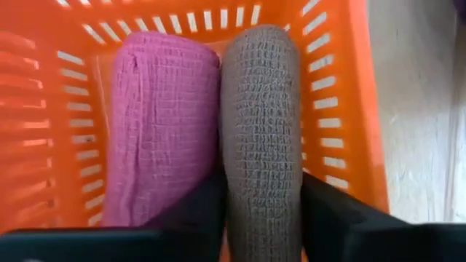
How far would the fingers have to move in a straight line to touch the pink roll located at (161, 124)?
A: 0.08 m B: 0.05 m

B: 0.05 m

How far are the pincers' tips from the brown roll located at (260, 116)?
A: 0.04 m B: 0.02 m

A: 0.04 m

